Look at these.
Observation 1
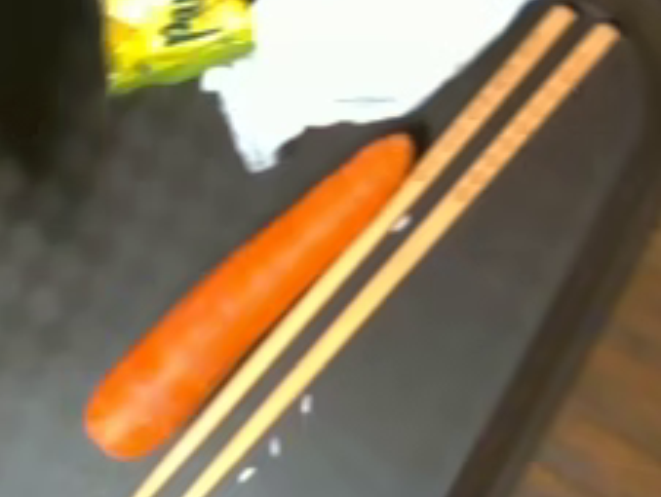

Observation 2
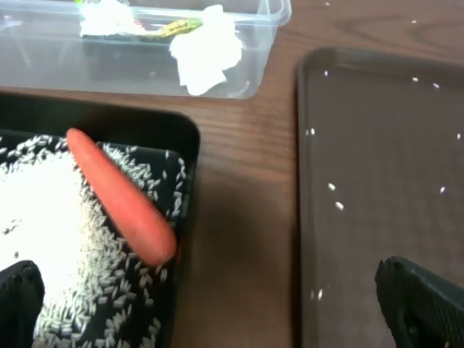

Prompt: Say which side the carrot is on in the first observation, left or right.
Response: left

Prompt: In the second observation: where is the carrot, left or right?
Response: left

